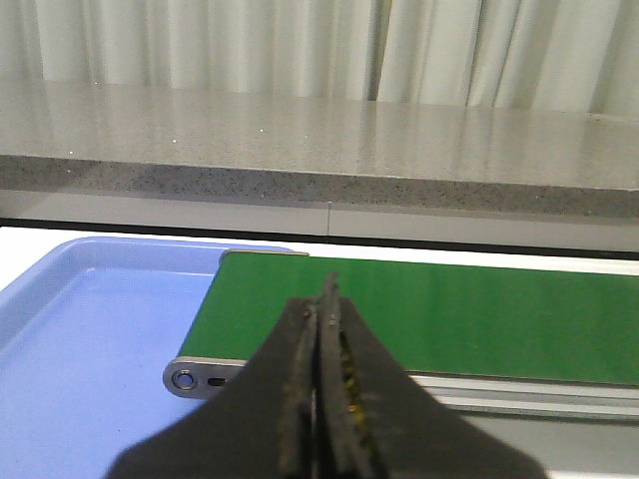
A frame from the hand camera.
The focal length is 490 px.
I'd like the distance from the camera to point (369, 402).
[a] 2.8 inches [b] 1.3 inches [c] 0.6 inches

a

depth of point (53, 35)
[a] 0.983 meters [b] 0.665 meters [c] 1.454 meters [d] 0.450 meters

a

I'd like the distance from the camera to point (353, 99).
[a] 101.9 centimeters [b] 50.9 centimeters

a

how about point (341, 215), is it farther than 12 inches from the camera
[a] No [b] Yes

b

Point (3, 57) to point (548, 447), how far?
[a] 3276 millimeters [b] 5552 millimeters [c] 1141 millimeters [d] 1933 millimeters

c

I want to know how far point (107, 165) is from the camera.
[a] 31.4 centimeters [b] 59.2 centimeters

b

